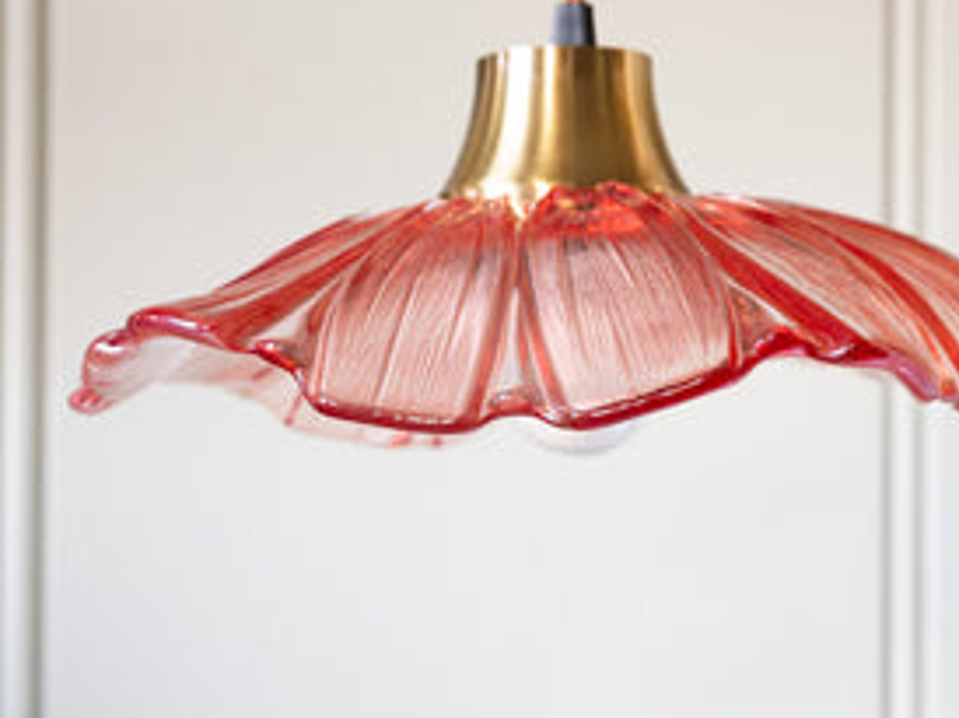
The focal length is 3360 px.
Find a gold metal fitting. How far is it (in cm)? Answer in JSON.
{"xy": [561, 124], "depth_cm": 105.9}
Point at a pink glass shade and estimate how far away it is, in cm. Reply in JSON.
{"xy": [582, 316], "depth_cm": 95.9}
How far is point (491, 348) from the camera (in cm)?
96.1
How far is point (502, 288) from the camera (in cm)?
97.2
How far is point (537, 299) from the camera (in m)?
0.966
